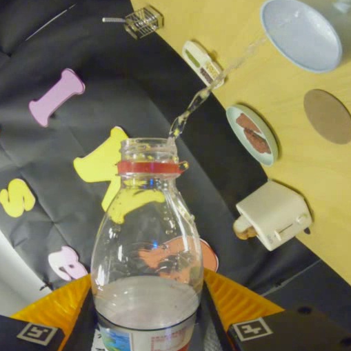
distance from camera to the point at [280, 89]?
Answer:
About 32.7 cm from the camera.
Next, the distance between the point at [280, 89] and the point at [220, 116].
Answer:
Straight line: 43.4 cm.
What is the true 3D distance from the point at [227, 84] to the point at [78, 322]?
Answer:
approx 62.7 cm
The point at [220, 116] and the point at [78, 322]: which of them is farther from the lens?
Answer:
The point at [220, 116] is the farther one.
